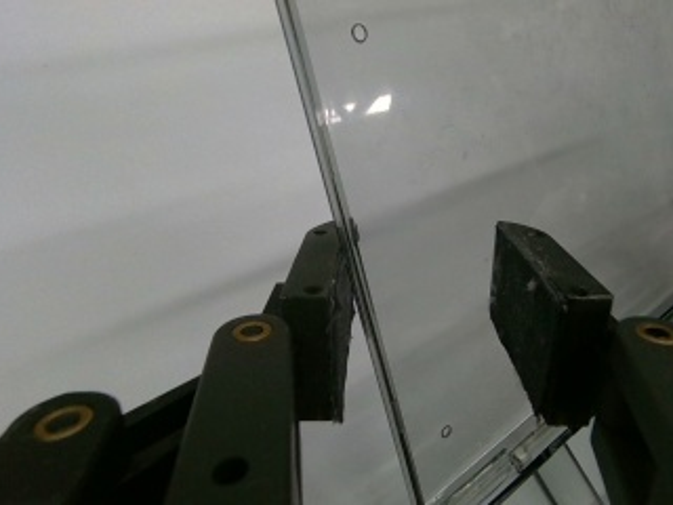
Query: is pixel <22, 312> more distant from the lens than pixel <238, 392>
[A] No [B] Yes
Result: B
Query: If you stretched a string from pixel <272, 26> straight to pixel <238, 392>, how long would it be?
[A] 19.4 centimetres [B] 10.3 centimetres [C] 36.6 centimetres
Result: A
Query: Say how far pixel <257, 415> is from pixel <22, 312>.
[A] 11.6 centimetres [B] 6.5 centimetres
Result: A
Query: Pixel <34, 299> or pixel <272, 26>: which one is nearer the camera?
[A] pixel <272, 26> [B] pixel <34, 299>
Result: B
